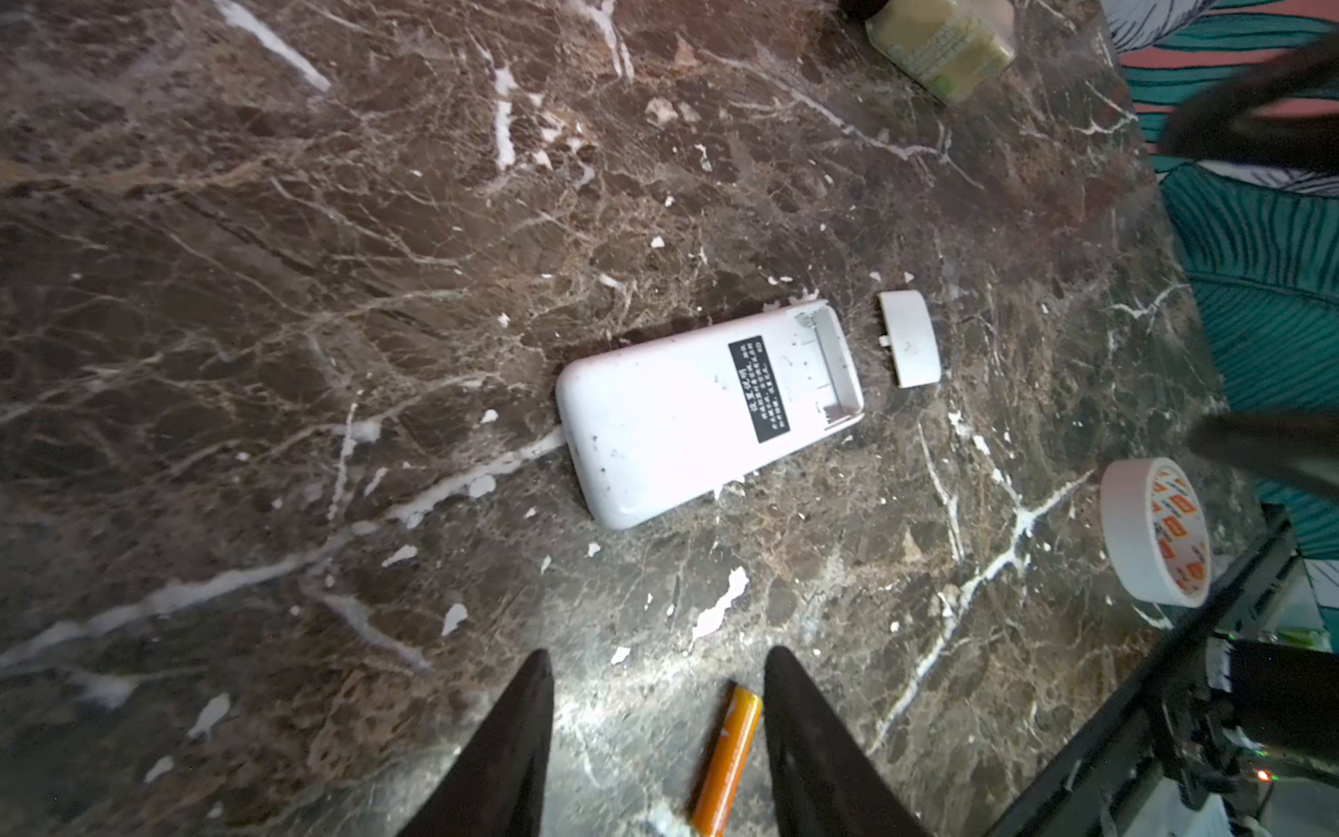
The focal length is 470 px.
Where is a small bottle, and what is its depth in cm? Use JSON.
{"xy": [946, 39], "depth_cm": 27.6}
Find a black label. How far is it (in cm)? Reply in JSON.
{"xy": [750, 353], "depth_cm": 18.2}
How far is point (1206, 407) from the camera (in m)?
0.446
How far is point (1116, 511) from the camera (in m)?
0.313
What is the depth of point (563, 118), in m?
0.183
